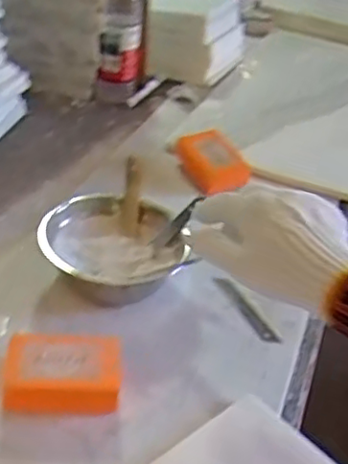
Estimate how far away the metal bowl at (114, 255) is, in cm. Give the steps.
Edges: (39, 247), (188, 247)
Real size ≈ 15.1 cm
Size in the image = 188 − 39 = 149 px
Focal length ≈ 640 px
Depth = focal length × real size ÷ size in the image = 640 × 15.1 ÷ 149 = 64.9 cm
